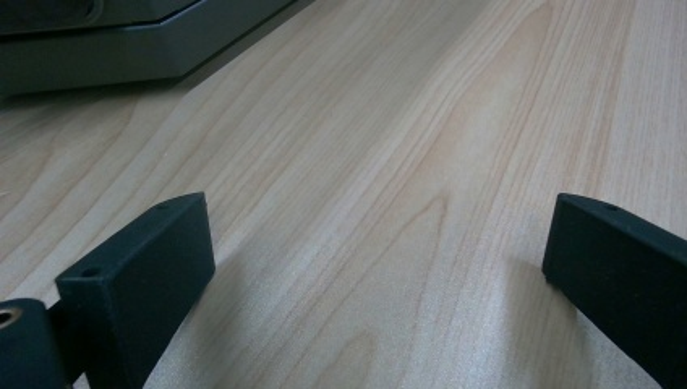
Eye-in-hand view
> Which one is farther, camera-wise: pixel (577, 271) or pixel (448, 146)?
pixel (448, 146)
